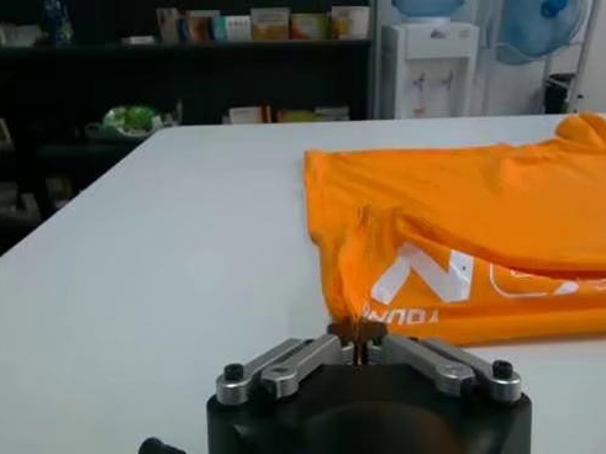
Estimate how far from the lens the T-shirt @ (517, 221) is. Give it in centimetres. approximately 32.5 cm
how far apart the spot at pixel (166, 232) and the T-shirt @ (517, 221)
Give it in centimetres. approximately 29.4 cm
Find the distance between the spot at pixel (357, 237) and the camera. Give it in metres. approximately 0.301 m
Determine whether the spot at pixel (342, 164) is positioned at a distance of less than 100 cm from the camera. yep
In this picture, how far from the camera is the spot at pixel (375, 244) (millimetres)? approximately 297 mm
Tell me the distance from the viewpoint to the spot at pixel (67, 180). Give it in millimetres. approximately 2029 mm
